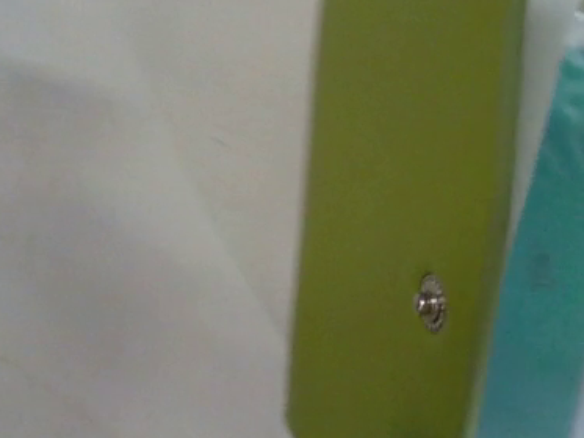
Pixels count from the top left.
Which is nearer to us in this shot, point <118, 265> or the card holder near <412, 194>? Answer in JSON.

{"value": "card holder near <412, 194>"}

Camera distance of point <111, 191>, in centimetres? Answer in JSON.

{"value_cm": 20.3}

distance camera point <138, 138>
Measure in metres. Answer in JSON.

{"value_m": 0.193}

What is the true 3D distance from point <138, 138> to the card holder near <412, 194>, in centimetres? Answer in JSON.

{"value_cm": 11.0}

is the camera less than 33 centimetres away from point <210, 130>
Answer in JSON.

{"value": true}

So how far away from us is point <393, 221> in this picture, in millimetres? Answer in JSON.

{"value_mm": 114}

